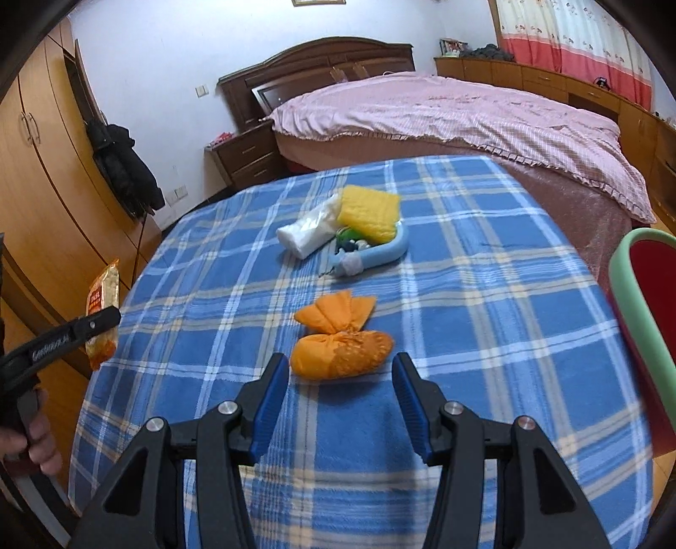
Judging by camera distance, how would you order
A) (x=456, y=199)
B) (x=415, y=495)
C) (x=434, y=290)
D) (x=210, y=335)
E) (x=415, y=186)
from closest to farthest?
(x=415, y=495)
(x=434, y=290)
(x=210, y=335)
(x=456, y=199)
(x=415, y=186)

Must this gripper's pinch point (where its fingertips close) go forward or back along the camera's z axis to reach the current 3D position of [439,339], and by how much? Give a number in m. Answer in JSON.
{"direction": "forward", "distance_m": 0.025}

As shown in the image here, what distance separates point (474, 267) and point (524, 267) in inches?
1.79

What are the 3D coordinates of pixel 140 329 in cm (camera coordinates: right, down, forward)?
(-23.5, 4.3, 24.0)

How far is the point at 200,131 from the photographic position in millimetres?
1433

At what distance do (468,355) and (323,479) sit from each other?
0.11 meters

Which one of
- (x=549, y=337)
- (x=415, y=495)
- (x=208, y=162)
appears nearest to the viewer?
(x=415, y=495)

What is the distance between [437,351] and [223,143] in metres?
1.73

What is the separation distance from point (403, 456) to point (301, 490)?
0.06 metres

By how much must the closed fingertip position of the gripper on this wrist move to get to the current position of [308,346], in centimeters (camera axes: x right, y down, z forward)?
(-1.8, -0.7, 1.5)

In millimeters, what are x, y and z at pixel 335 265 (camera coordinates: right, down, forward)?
(-2, -22, 200)

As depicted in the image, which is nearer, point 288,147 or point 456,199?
point 456,199

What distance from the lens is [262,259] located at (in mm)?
257

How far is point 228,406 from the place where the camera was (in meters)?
0.07

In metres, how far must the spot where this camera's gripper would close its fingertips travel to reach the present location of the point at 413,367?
0.04

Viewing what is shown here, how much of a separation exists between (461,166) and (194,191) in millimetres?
1969

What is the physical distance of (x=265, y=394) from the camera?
8.4 cm

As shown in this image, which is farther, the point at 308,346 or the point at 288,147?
the point at 288,147

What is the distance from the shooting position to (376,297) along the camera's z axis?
0.620 feet

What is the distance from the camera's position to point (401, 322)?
0.17 m

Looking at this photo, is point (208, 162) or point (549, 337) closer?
point (549, 337)

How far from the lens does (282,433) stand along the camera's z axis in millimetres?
138

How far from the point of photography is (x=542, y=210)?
20.9 centimetres

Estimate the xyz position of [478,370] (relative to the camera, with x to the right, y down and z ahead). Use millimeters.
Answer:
(83, 46, 133)

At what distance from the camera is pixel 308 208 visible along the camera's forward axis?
30.3cm

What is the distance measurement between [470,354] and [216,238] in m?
0.32

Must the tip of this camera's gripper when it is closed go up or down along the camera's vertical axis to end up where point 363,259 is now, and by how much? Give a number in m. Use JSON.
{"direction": "up", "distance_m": 0.062}
